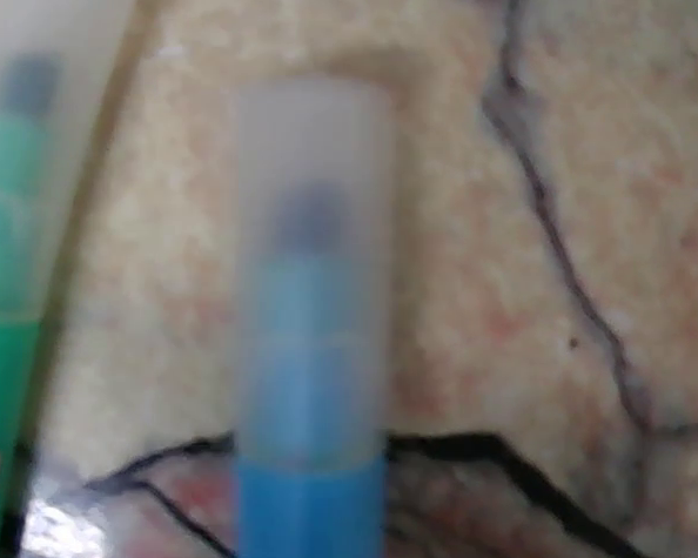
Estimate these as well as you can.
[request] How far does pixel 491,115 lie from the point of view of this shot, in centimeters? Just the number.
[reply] 8.2
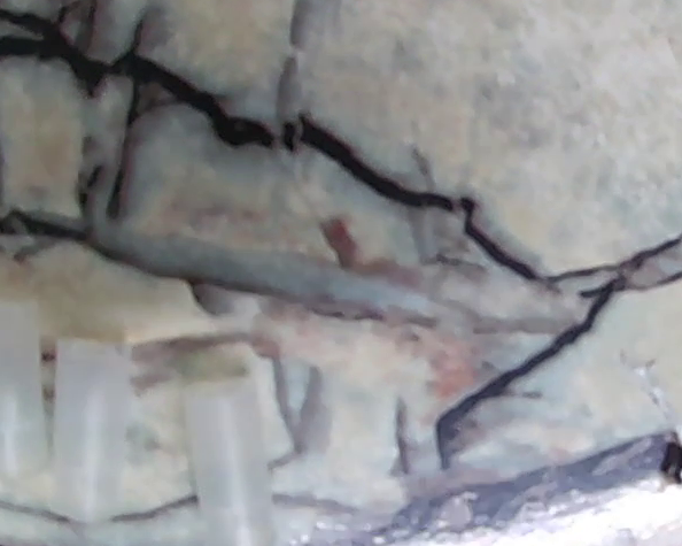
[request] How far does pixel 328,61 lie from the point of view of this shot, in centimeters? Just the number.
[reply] 15.1
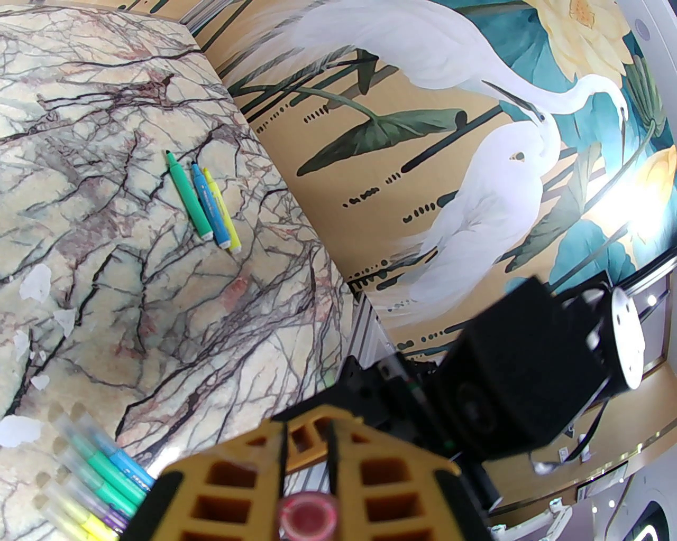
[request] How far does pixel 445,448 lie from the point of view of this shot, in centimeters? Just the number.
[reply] 12.6
